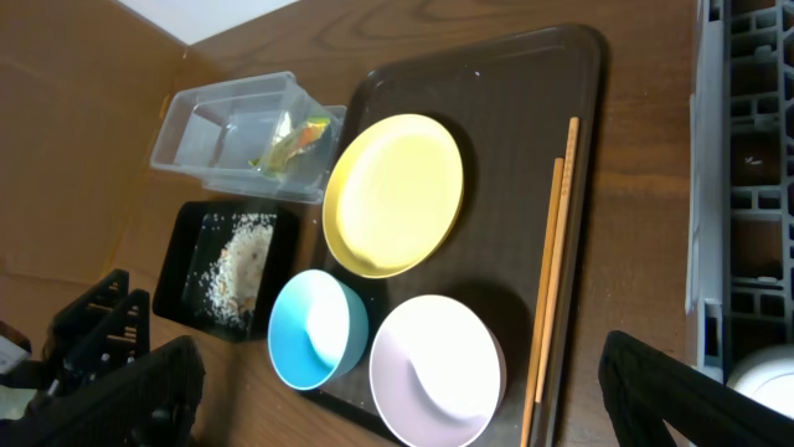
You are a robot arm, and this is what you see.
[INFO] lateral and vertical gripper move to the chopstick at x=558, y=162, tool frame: 5.6 inches right, then 1.0 inches down.
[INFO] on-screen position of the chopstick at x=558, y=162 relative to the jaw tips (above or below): Above.
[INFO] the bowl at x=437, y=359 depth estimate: 14.2 inches.
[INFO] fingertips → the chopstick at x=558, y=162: 11.9 inches.
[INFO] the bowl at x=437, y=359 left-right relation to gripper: Right.
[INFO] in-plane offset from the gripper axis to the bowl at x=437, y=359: 1.5 inches right, then 7.5 inches down.
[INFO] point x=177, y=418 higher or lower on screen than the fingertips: Lower.
